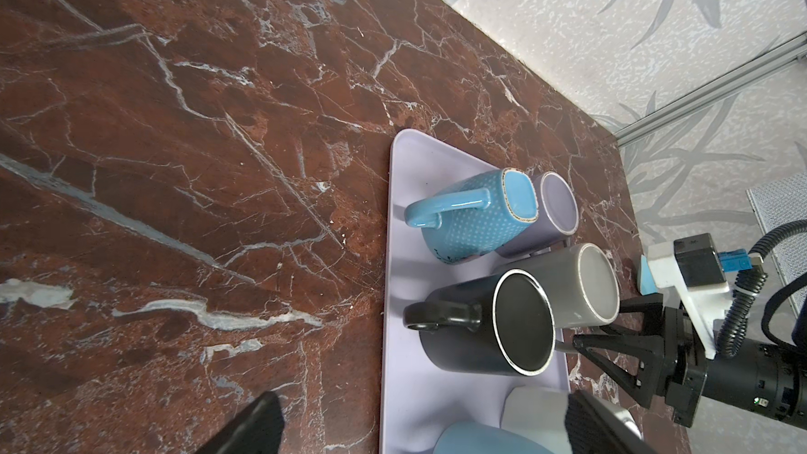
Which way, right or left, should the lilac mug seen at 555,226 be pushed, as seen from the camera, to bring it to the middle of the picture?
[A] right
[B] left

B

To get the lilac mug seen at 555,226 more centred, should the arm rotate the camera a bit right?
[A] yes
[B] no

A

If a tag for the gripper must sit beside it facing away from the black mug seen at 482,322, should it go on the gripper's right or left side?
[A] right
[B] left

B

